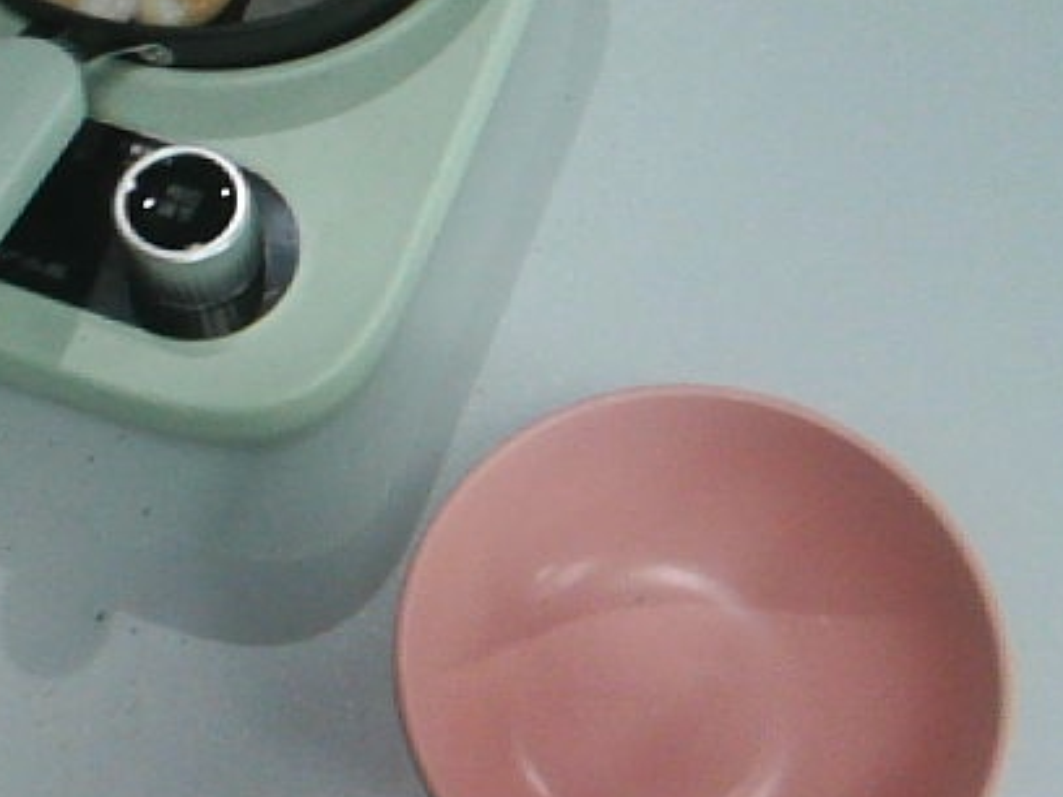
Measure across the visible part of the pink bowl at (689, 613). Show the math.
True size ≈ 13.3 cm
Edge pixels: (397, 644), (1003, 667)
Size in pixels = √((1003 − 397)² + (667 − 644)²) = 606 px
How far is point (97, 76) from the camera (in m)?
0.337
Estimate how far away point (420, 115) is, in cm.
33.5
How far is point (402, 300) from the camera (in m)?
0.329
